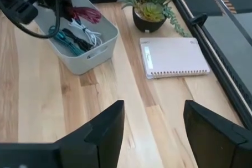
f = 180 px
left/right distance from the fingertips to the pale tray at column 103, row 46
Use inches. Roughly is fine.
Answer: 4 to the left
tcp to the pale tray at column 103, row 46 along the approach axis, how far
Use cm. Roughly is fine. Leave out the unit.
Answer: 32
